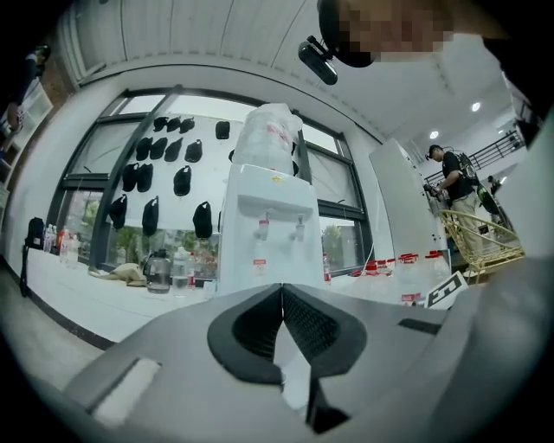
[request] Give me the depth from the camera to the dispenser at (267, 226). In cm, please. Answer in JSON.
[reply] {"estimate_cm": 31}
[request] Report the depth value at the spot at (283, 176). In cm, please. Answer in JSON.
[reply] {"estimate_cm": 39}
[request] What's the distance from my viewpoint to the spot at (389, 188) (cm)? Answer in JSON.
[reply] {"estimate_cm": 121}
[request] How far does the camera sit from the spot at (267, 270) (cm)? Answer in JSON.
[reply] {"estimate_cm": 33}
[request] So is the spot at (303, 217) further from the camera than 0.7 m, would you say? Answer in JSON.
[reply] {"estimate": false}
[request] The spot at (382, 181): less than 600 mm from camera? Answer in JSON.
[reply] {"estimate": false}
